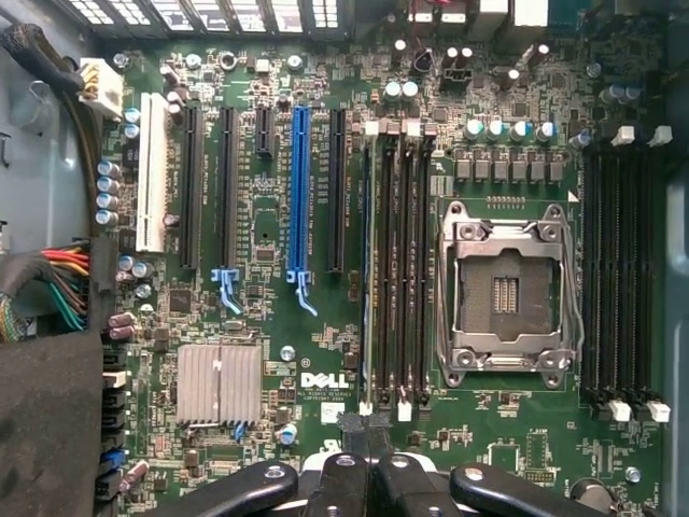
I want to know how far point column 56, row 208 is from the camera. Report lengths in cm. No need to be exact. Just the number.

22

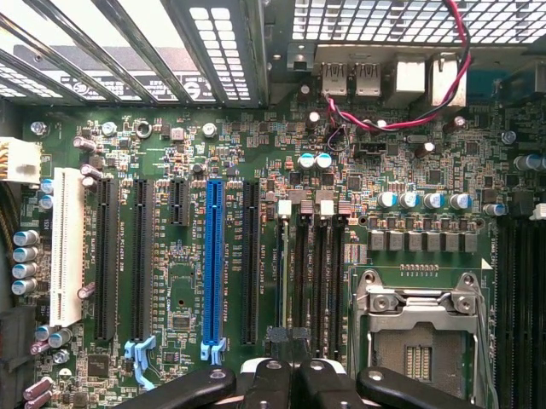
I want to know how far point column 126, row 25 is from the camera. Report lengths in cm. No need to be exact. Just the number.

11

